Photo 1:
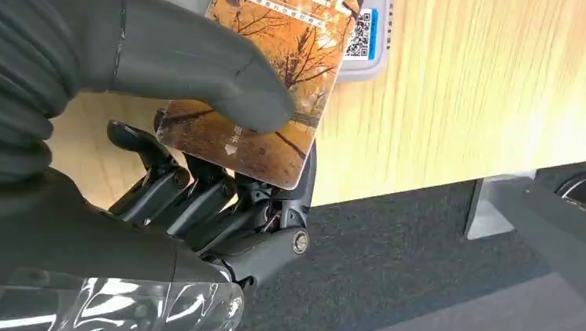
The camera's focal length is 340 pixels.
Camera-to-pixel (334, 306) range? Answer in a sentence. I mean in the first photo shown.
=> Measured from the camera, pixel (334, 306) is 136.0 centimeters away.
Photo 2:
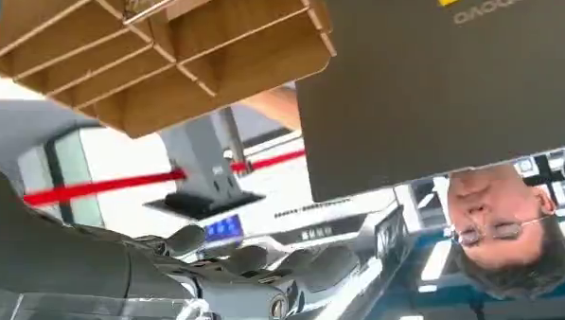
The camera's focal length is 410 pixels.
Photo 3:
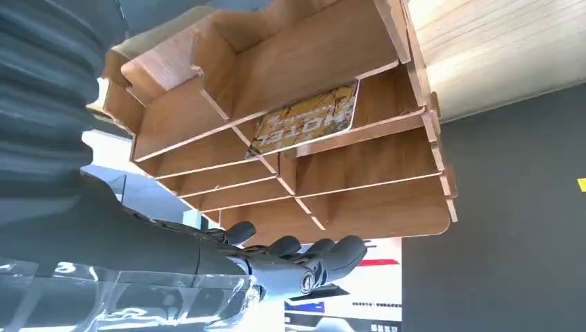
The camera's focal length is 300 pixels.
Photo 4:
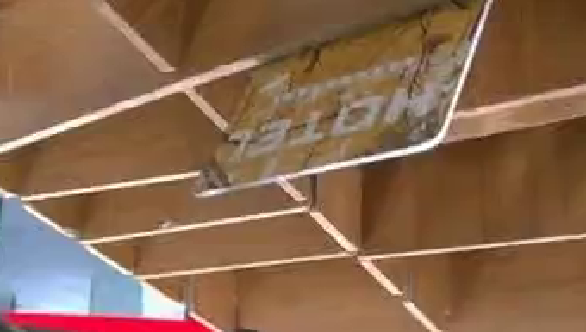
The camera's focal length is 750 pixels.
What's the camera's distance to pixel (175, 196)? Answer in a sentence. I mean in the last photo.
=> The distance from the camera to pixel (175, 196) is 24.2 centimeters.
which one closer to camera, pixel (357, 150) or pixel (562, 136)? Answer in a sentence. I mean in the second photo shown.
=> Looking at pixel (357, 150) and pixel (562, 136), the camera sits closer to pixel (562, 136).
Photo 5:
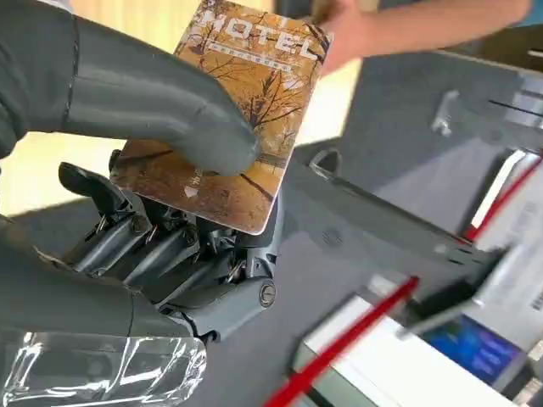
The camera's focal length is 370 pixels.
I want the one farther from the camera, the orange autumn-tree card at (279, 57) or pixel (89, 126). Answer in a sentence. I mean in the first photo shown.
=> Of the pair the orange autumn-tree card at (279, 57) and pixel (89, 126), the one farther out is pixel (89, 126).
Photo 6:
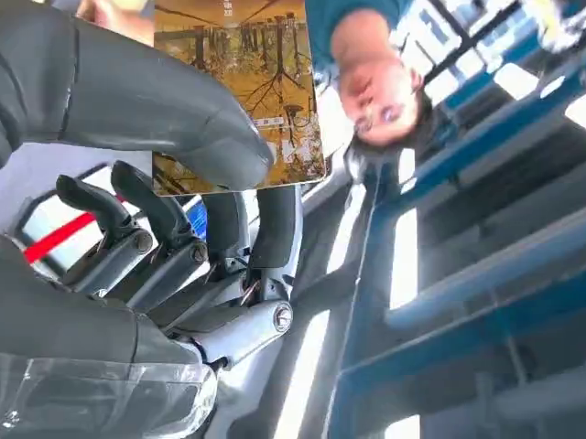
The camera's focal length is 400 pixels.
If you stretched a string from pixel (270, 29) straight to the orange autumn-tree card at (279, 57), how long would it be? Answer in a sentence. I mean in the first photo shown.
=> The real-world distance between pixel (270, 29) and the orange autumn-tree card at (279, 57) is approximately 1.2 centimeters.
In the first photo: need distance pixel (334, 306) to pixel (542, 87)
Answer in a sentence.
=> Measured in 3D, the distance from pixel (334, 306) to pixel (542, 87) is 127.1 centimeters.
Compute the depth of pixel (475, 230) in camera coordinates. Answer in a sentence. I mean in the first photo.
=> The range from the camera to pixel (475, 230) is 143.7 centimeters.
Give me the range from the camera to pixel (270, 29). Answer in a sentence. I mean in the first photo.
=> From the look of it, pixel (270, 29) is 12.7 centimeters from the camera.
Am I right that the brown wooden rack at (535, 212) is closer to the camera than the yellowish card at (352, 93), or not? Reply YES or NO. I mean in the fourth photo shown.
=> NO
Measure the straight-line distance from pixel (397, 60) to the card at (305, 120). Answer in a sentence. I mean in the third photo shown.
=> The estimated distance from the card at (305, 120) to pixel (397, 60) is 4.8 centimeters.
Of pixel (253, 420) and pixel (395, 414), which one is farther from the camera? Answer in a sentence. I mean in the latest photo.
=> Seen from the camera, of pixel (395, 414) and pixel (253, 420) the further one is pixel (253, 420).
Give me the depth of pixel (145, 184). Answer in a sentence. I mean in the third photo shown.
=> The range from the camera to pixel (145, 184) is 297.8 centimeters.
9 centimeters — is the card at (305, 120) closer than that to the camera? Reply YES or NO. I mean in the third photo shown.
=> NO
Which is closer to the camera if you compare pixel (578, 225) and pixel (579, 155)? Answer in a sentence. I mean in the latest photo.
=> From the camera's viewpoint, the closer of pixel (578, 225) and pixel (579, 155) is pixel (578, 225).
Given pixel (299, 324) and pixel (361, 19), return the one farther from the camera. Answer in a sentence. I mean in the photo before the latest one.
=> Of the pair pixel (299, 324) and pixel (361, 19), the one farther out is pixel (299, 324).
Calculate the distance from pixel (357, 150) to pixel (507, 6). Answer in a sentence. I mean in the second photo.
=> The estimated distance from pixel (507, 6) to pixel (357, 150) is 15.8 centimeters.
